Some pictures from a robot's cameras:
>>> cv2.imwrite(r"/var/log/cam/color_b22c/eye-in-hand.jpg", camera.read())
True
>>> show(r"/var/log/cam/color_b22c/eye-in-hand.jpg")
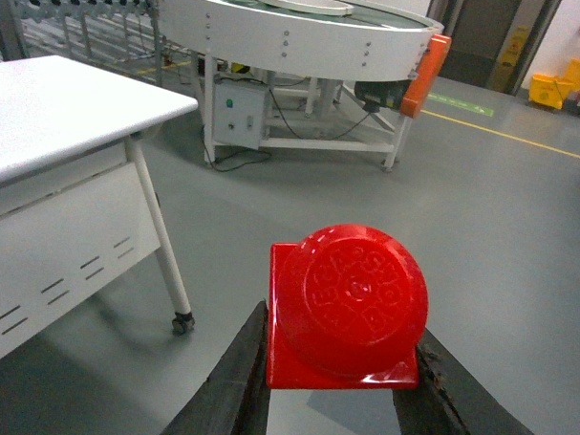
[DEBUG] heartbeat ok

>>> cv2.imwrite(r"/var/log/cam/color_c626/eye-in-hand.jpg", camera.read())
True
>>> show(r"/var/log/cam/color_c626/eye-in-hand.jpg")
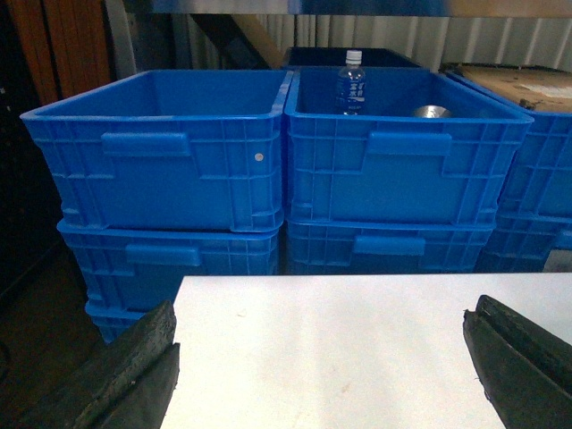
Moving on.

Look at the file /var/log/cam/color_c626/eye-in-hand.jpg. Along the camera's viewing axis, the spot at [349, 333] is 41.7 cm out.
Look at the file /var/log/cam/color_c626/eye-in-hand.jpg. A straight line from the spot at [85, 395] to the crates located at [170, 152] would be 38.9 cm long.
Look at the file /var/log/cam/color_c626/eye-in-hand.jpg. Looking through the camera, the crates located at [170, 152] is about 42.5 cm away.
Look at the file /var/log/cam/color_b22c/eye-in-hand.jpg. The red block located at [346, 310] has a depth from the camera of 6.9 cm.
